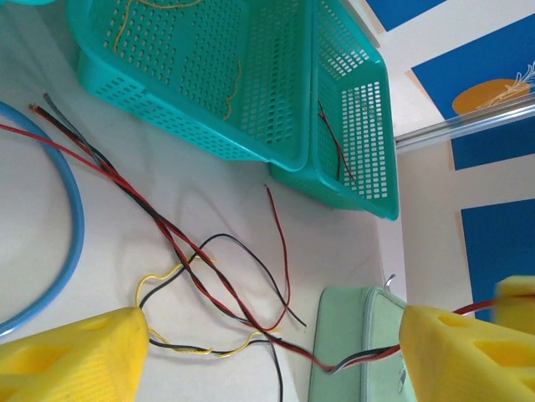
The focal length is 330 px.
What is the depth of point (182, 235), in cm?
35.7
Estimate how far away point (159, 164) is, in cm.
35.9
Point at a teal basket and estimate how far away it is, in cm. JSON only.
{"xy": [171, 73], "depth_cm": 38.9}
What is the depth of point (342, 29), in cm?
59.2
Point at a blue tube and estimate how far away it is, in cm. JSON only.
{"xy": [8, 112], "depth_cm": 26.1}
